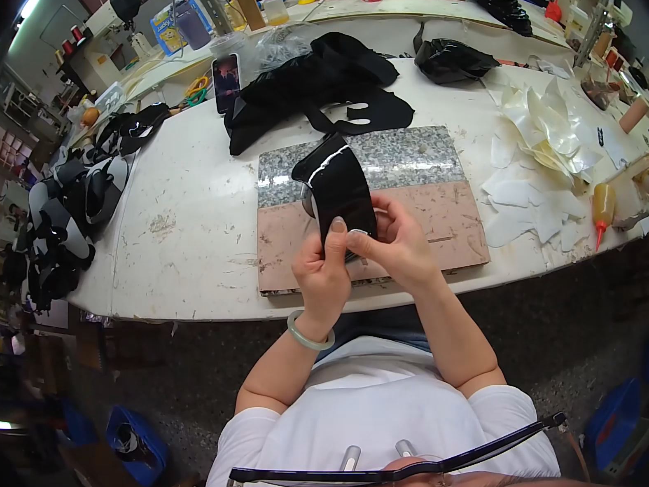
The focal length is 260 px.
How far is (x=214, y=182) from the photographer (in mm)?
514

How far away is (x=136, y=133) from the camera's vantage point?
647 millimetres

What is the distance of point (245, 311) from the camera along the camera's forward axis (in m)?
0.424

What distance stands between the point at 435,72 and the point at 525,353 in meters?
1.235

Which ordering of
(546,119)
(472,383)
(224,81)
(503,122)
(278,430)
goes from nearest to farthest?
(278,430) < (472,383) < (546,119) < (503,122) < (224,81)

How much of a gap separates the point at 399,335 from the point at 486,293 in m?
0.838

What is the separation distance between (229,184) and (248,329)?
869mm

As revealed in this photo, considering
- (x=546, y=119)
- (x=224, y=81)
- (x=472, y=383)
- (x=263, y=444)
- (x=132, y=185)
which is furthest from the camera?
(x=132, y=185)

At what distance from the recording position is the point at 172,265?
1.572 ft

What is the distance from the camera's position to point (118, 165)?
1.823ft

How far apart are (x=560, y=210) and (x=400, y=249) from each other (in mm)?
417

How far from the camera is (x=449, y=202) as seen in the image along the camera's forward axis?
385mm

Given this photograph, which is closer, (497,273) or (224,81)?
(497,273)

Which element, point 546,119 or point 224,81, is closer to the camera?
point 546,119

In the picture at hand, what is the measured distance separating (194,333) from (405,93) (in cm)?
138.8

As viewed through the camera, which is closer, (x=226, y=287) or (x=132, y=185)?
(x=226, y=287)

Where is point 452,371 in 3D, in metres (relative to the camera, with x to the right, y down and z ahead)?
(0.176, 0.178, 0.287)

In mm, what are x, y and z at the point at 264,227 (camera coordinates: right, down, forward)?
(-104, -28, 432)

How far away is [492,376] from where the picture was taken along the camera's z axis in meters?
0.269

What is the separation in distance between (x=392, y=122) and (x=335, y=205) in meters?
0.320

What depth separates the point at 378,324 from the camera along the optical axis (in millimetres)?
491

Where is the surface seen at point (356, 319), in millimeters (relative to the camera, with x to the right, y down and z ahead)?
(63, 151, 492)

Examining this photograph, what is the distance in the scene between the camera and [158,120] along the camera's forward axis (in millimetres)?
642
